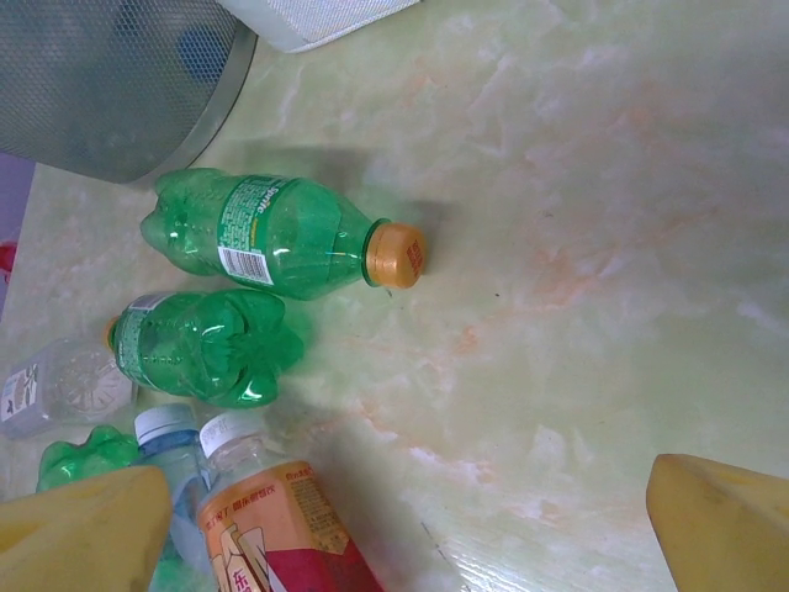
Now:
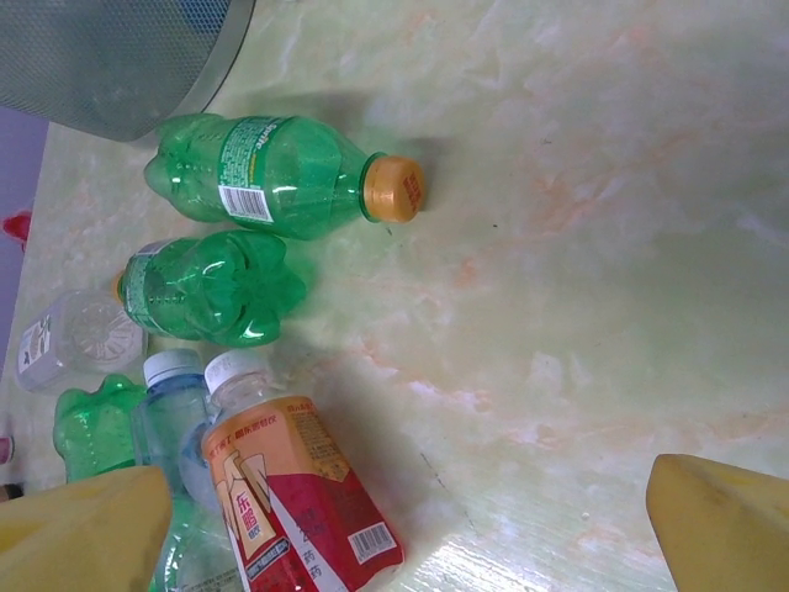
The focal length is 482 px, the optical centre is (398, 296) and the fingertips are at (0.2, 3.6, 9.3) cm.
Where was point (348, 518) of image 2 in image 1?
out of view
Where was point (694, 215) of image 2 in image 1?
[696, 298]
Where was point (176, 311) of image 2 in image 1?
[172, 372]
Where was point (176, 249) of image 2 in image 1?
[173, 306]
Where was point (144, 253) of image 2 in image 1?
[139, 307]
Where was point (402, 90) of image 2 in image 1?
[403, 151]
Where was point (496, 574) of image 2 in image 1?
out of view
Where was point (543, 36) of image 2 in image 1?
[544, 109]
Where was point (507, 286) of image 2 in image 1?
[509, 357]
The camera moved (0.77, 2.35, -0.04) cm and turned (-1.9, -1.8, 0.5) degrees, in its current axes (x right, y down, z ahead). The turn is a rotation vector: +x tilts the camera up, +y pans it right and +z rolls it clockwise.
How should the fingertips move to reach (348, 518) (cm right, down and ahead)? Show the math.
Match in image 1: out of view, so can't triangulate
Estimated depth ≈ 20.2 cm
Right of the camera = (x - centre x) * depth / focal length = (348 - 398) * 20.2 / 482 = -2.1 cm
Down from the camera = (y - centre y) * depth / focal length = (518 - 296) * 20.2 / 482 = 9.3 cm
Offset = (right, down, depth) - fingertips = (-2.1, 9.3, 20.2) - (0.2, 3.6, 9.3) = (-2.3, 5.7, 10.9) cm
If I closed now, would that point be between the fingertips? no
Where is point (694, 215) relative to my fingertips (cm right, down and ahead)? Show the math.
Match in image 1: (696, 298)
Lens distortion: small
Corrected for the turn = (696, 298) rotated by (1.9, 1.8, -0.5) degrees = (717, 279)
Parallax in y = 279 - 215 = 64 px
Pixels from centre = 279 - 296 = -17 px
Depth = (focal length * move down - pixels from centre * move ahead) / parallax = (482 * 2.35 - (-17) * (-0.04)) / 64 = (1132.7 - 0.68) / 64 = 1132.02 / 64 = 17.7 cm
Right of the camera = (x - centre x) * depth / focal length = (694 - 398) * 17.7 / 482 = 10.9 cm
Down from the camera = (y - centre y) * depth / focal length = (215 - 296) * 17.7 / 482 = -3.0 cm
Offset = (right, down, depth) - fingertips = (10.9, -3.0, 17.7) - (0.2, 3.6, 9.3) = (10.7, -6.6, 8.4) cm
If I closed now, would that point be between the fingertips? no
